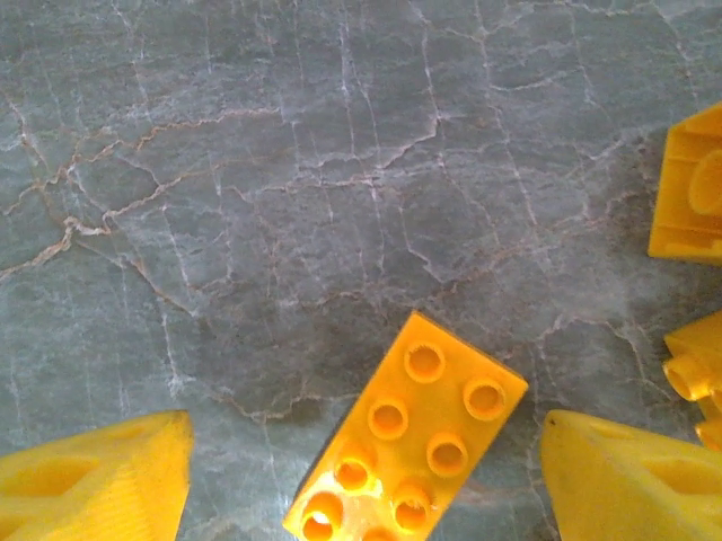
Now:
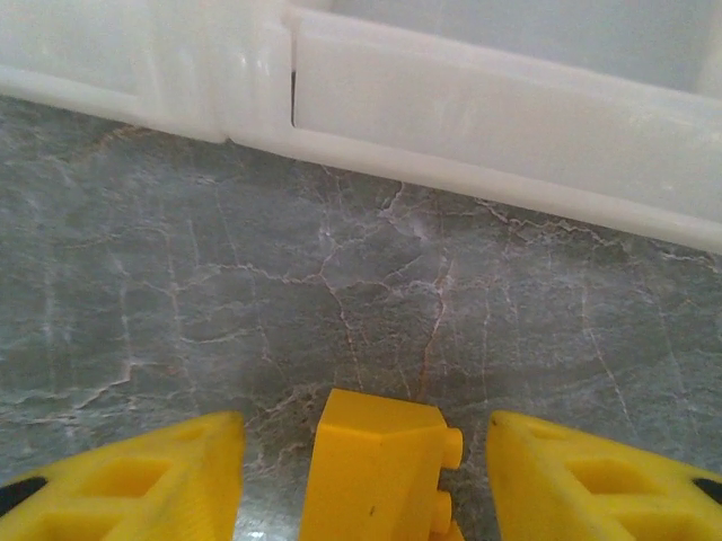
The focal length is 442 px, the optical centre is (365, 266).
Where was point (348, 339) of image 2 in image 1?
[686, 72]
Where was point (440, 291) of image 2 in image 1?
out of view
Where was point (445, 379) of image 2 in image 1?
out of view
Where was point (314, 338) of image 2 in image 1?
[645, 74]
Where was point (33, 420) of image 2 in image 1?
[335, 184]
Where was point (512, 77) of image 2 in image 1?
out of view
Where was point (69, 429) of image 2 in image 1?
[373, 191]
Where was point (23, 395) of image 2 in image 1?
[322, 158]
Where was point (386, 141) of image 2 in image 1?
out of view
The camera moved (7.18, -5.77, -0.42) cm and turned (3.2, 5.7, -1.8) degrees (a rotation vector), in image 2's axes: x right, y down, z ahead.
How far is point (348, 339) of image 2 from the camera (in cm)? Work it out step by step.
In image 1: (686, 72)
Lens distortion: small
Without the rotation = (686, 72) rotated by (-3.2, -5.7, 1.8) degrees = (622, 120)
Shift in x = 622 - 348 = 274 px
Pixels from centre = 622 - 365 = 257 px
Depth = (focal length × move right - pixels from centre × move ahead) / shift = (442 × 7.18 - 257 × (-0.42)) / 274 = (3173.56 - (-107.94)) / 274 = 3281.5 / 274 = 12.0 cm
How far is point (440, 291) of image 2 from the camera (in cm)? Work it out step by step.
In image 1: out of view, so can't triangulate
Depth ≈ 11.8 cm
